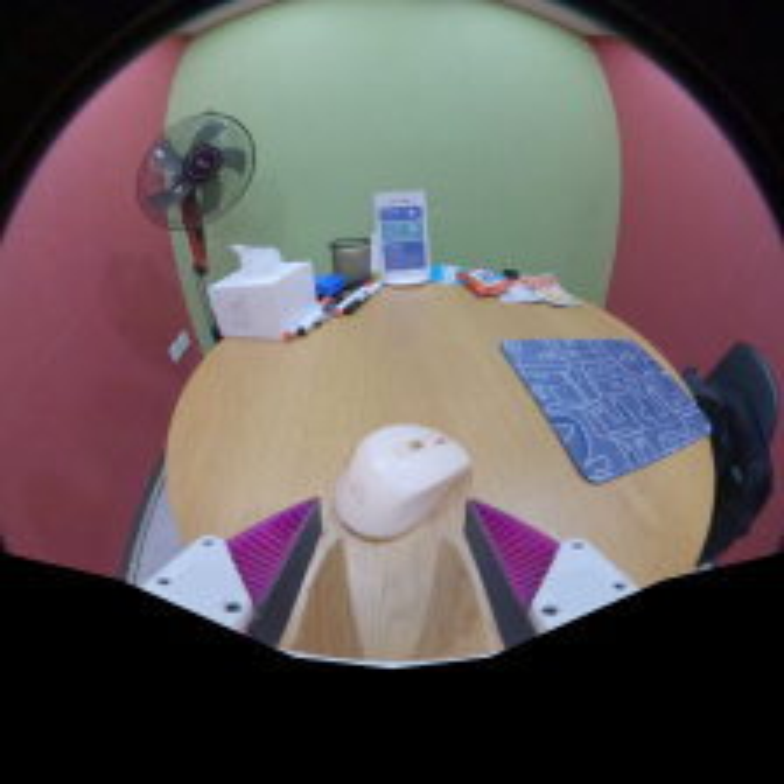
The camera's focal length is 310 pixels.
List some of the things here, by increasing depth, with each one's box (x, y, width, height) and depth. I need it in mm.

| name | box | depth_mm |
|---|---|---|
| white computer mouse | [336, 424, 133, 115] | 204 |
| blue patterned mouse pad | [500, 340, 210, 143] | 290 |
| white tissue box | [206, 262, 112, 78] | 412 |
| marker pen | [336, 280, 46, 35] | 534 |
| red snack packet | [455, 270, 59, 28] | 564 |
| dark mesh pen holder | [329, 238, 42, 49] | 569 |
| white sign stand | [374, 192, 56, 95] | 569 |
| white wall socket | [168, 332, 21, 32] | 1289 |

